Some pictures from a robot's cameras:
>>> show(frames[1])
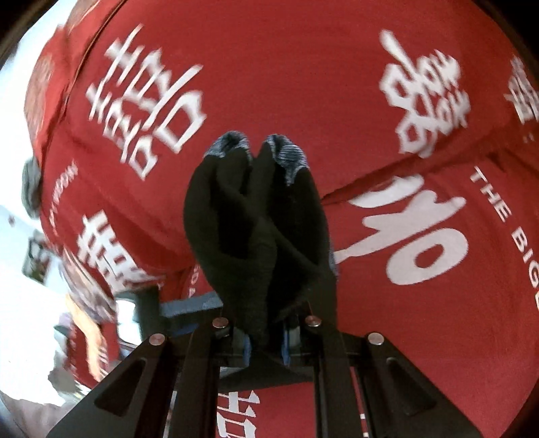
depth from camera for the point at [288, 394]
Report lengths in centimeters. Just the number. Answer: 21.0
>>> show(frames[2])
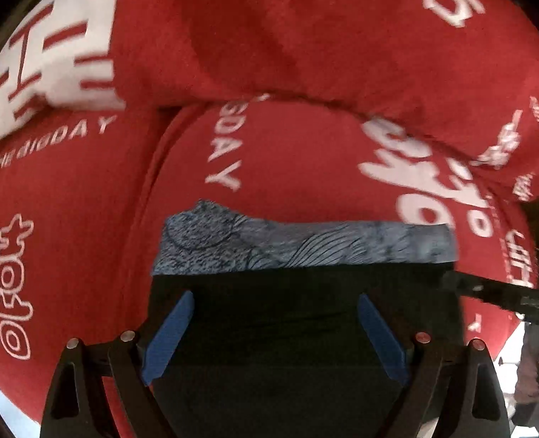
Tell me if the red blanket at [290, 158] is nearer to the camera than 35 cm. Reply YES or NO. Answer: YES.
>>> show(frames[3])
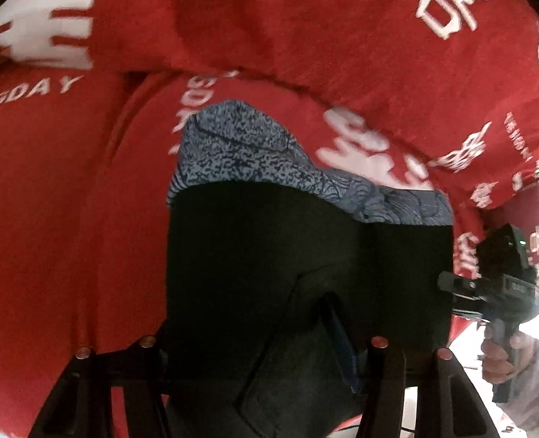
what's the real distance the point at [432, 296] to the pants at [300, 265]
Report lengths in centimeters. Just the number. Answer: 12.8
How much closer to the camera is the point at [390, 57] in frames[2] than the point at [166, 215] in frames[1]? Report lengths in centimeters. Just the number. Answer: 21.2
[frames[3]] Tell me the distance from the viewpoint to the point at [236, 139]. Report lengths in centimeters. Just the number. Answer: 11.4
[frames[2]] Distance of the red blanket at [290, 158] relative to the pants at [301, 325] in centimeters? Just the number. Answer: 17.9
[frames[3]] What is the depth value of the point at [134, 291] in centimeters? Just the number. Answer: 15.7
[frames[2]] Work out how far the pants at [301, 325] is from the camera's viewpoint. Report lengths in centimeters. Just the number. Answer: 10.7
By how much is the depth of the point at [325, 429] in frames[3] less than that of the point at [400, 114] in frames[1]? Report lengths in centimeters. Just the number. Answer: 11.1
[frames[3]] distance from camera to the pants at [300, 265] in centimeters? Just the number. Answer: 10.9
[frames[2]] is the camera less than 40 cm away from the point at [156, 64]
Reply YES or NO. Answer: YES.
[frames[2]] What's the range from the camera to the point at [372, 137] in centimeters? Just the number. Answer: 28.4
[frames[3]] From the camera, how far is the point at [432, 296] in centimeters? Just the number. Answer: 14.6
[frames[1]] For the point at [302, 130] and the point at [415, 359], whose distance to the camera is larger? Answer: point at [302, 130]
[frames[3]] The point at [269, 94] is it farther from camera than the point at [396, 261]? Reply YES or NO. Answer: YES.
